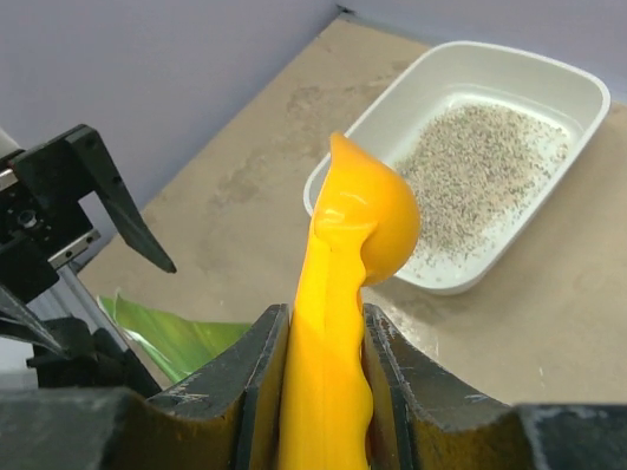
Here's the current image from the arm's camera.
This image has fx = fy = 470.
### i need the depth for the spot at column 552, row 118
64.4 centimeters.

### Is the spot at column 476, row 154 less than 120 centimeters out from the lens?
Yes.

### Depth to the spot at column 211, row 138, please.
89.6 centimeters.

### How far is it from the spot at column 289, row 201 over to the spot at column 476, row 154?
28.8 centimeters.

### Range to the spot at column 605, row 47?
62.0 centimeters.

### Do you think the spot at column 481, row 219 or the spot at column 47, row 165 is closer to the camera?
The spot at column 47, row 165.

